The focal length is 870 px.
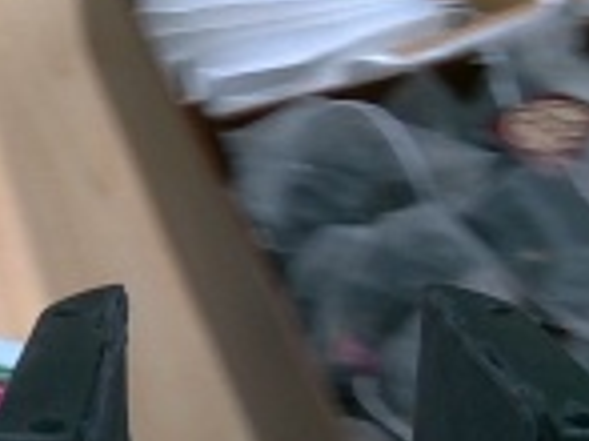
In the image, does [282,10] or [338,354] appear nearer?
[338,354]

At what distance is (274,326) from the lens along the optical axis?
155mm

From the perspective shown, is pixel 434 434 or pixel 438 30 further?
pixel 438 30

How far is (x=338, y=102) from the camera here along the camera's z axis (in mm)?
188

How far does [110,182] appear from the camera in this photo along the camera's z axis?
9.44 inches

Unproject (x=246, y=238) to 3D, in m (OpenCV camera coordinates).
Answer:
(-0.009, 0.003, 0.156)

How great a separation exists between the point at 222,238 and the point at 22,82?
120 mm

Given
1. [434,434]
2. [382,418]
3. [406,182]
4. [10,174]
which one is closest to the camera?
[434,434]

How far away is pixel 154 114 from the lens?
199 mm

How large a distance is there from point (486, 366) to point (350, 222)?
0.093 metres

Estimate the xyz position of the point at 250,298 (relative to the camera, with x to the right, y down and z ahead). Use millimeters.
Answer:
(-9, 15, 165)

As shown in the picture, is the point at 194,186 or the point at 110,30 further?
the point at 110,30

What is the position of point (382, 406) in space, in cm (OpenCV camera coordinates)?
(1.6, 3.4, 15.7)

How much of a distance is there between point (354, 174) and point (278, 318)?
41mm

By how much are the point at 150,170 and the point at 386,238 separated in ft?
0.264

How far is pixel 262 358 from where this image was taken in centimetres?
16.9

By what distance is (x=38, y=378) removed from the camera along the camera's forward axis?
0.257 ft

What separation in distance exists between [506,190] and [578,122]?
0.021 m

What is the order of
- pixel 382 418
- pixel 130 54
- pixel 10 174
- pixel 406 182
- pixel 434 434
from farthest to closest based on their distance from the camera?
pixel 10 174 > pixel 130 54 > pixel 406 182 > pixel 382 418 > pixel 434 434

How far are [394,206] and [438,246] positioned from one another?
0.50 inches

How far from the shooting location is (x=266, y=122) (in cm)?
18.7

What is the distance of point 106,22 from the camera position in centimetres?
22.3

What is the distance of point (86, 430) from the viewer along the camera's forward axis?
70 mm
